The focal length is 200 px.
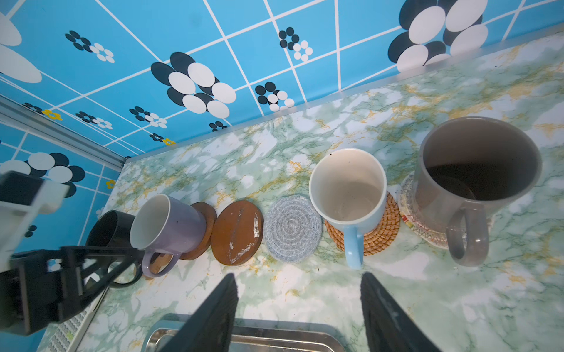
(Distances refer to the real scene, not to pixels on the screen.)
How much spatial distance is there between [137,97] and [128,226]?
306 millimetres

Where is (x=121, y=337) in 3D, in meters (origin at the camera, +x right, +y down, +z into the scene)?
(-0.330, 0.291, 0.367)

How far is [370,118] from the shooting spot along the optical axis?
366 millimetres

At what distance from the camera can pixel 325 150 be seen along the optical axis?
37.4 cm

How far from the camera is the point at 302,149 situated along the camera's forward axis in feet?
1.298

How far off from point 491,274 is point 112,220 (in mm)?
603

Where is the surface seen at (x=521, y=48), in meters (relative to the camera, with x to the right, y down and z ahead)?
(0.360, -0.185, 0.316)

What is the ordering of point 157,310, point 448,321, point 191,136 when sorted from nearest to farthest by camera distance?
point 448,321, point 157,310, point 191,136

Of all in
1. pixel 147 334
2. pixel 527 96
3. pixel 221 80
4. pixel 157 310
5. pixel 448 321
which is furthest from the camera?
pixel 221 80

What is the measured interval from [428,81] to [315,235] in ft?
1.058

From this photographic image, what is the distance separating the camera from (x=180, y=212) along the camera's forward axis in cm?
33.8

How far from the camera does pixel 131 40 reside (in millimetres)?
378

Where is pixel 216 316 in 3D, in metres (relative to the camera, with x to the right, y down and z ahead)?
(-0.029, 0.049, 0.071)

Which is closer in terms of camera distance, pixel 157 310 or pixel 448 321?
pixel 448 321

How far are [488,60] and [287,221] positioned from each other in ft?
1.381

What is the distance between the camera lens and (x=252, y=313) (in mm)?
297

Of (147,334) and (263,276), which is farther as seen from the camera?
(147,334)

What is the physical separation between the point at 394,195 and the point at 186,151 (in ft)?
1.728

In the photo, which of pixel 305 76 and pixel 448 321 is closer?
pixel 448 321

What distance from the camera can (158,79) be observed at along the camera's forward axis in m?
0.445

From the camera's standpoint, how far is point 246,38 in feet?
1.216

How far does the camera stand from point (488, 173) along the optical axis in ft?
0.685

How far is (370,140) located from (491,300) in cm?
24.0
